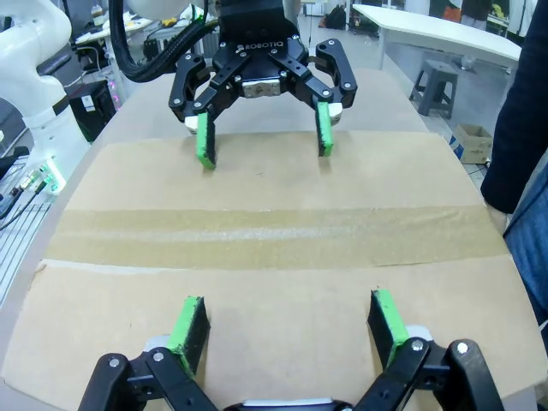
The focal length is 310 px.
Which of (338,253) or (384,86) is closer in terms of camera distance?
(338,253)

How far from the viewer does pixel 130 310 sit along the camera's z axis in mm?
150

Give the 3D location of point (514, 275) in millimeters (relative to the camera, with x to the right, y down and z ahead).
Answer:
(154, 41, 154)

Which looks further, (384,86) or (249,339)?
(384,86)

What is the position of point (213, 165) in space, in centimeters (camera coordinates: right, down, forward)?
(-4.5, -3.4, 22.3)

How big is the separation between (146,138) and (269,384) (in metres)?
0.459

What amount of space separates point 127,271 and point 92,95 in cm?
189.5

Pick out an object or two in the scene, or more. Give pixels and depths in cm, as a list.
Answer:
- box (257, 188): 21.1 cm

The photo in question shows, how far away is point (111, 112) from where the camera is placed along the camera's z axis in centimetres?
182.6

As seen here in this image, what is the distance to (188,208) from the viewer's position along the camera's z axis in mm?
200

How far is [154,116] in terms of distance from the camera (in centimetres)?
53.1

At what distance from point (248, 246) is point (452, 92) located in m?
2.519

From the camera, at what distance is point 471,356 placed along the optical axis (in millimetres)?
78

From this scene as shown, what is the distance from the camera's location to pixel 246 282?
163 mm

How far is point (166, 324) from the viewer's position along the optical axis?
145 mm

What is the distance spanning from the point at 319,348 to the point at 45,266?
7.08 inches

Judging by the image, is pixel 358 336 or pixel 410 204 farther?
pixel 410 204

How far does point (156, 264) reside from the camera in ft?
0.561
